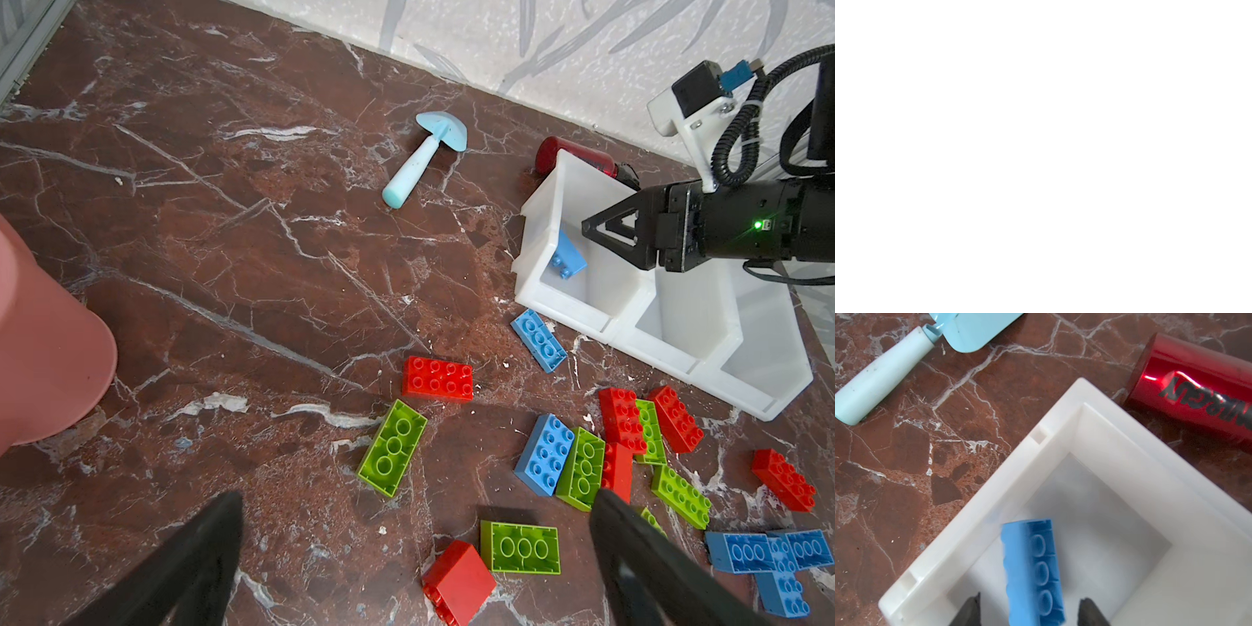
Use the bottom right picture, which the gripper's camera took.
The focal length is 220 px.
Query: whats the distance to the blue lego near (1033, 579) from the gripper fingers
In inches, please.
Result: 1.3 inches
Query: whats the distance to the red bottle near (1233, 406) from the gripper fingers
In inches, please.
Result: 6.4 inches
